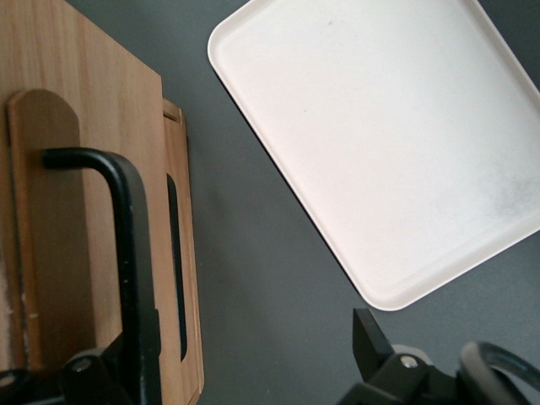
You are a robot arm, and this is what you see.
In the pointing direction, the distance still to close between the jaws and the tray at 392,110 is 222 millimeters.
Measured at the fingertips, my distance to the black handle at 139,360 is 54 millimeters.
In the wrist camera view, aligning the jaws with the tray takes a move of 139 millimeters right and 128 millimeters up.
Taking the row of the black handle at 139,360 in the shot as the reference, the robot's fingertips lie above it.
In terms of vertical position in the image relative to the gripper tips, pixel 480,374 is further down.
